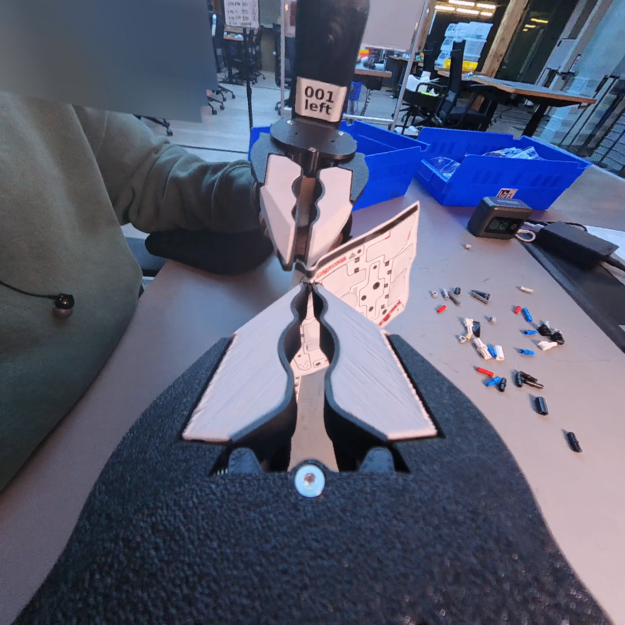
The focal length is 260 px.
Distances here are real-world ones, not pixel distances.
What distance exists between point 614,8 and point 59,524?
7.138 meters

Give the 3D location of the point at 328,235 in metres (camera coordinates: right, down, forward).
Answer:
(0.011, -0.049, 0.168)

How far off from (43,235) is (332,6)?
26.4 cm

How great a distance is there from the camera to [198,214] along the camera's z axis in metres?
0.354

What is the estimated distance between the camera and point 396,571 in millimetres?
41

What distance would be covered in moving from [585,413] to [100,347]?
0.463 meters

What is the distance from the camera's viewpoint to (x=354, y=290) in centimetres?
16.3

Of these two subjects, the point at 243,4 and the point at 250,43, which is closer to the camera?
the point at 243,4

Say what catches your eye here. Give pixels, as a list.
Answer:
- desk [507, 439]

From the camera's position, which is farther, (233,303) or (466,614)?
(233,303)

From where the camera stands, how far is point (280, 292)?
0.334 meters

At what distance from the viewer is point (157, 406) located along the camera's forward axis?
0.231 feet

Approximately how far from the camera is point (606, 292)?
39.6 cm

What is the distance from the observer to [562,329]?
331 millimetres

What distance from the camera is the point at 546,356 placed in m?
0.298

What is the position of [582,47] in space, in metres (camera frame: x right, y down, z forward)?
(5.016, -4.925, 4.871)

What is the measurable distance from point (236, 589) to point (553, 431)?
310 millimetres

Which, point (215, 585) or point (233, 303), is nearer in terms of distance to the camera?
point (215, 585)
